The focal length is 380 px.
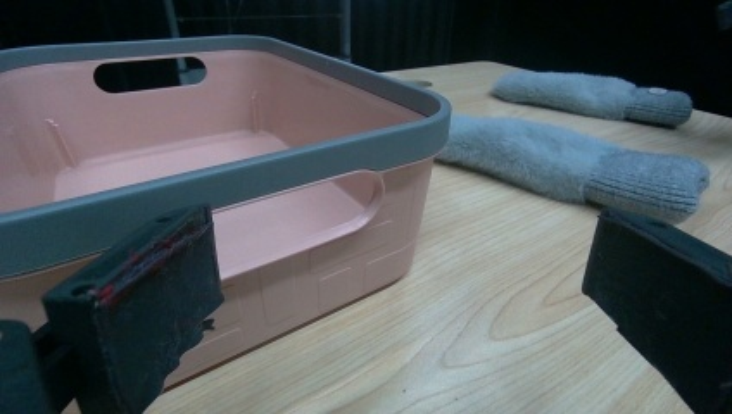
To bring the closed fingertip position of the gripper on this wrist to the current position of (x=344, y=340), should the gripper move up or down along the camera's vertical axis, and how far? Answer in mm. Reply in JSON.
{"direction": "down", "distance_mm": 52}

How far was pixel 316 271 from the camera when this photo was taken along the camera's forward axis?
0.156 m

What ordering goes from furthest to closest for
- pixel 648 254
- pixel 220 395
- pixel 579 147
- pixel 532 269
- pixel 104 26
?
pixel 104 26, pixel 579 147, pixel 532 269, pixel 220 395, pixel 648 254

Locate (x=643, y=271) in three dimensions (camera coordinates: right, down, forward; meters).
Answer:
(0.055, 0.013, 0.074)

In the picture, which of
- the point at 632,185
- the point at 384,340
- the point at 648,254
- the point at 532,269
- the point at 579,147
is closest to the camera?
the point at 648,254

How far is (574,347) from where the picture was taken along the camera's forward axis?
0.166 m

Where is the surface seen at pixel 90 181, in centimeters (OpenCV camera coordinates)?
(-20.9, -1.9, 28.2)

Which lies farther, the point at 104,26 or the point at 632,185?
the point at 104,26

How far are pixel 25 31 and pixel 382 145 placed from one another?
172.2 centimetres

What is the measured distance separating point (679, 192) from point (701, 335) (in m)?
0.216

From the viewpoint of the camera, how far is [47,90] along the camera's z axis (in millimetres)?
271

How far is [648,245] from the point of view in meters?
0.073

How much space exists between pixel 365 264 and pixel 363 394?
0.054 meters

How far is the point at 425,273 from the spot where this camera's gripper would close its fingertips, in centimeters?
10.0

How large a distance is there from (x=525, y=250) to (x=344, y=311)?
0.118 m

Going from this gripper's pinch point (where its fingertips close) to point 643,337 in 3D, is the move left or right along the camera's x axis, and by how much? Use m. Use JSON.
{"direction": "right", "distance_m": 0.046}

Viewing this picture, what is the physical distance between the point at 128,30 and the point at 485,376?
1742mm

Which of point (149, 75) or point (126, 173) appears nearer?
point (126, 173)

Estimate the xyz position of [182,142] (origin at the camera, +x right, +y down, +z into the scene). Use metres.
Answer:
(-0.168, -0.060, 0.341)

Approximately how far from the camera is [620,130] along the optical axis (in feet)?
1.370

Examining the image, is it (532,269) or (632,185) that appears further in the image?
(632,185)

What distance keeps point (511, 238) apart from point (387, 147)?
0.439 ft

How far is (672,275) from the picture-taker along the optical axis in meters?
0.067

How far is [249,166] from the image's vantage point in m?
0.112

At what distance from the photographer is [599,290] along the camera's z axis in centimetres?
8.6

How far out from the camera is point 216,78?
1.102ft

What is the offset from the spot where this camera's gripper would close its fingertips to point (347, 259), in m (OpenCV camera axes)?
(-0.018, 0.015, 0.050)
